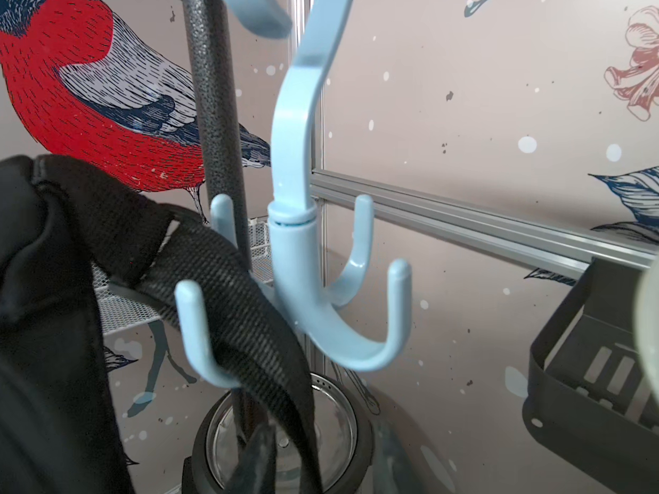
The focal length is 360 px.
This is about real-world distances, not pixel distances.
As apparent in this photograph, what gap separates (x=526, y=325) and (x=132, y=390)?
0.526 m

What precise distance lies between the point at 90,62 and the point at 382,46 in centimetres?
34.4

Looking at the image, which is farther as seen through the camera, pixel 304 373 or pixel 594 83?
pixel 594 83

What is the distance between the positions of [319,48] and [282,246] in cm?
5.3

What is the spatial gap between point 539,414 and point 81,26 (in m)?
0.537

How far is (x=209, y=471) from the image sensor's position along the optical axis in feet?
1.272

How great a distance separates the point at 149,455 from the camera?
561mm

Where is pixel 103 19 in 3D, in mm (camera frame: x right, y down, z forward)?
(-250, -235, 385)

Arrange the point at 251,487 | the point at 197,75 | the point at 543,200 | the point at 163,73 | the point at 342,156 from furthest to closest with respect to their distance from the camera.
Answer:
the point at 342,156, the point at 163,73, the point at 543,200, the point at 197,75, the point at 251,487

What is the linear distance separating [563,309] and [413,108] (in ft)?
0.914

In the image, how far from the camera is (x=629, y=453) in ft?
0.642

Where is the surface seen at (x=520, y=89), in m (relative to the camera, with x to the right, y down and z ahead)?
(0.187, -0.144, 0.351)

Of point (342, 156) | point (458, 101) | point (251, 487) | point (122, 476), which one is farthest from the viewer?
point (342, 156)

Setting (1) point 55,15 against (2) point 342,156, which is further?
(2) point 342,156

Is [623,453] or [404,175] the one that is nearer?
[623,453]

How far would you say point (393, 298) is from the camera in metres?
0.093

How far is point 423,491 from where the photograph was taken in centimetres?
7.2

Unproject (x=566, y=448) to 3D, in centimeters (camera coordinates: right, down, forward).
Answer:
(15.0, 11.9, 23.4)

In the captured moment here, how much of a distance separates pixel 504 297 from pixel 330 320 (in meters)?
0.358

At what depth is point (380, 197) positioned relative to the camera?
0.464 m

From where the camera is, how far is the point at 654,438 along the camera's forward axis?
0.588 ft

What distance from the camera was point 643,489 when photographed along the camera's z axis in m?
0.203

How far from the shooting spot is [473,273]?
431 millimetres
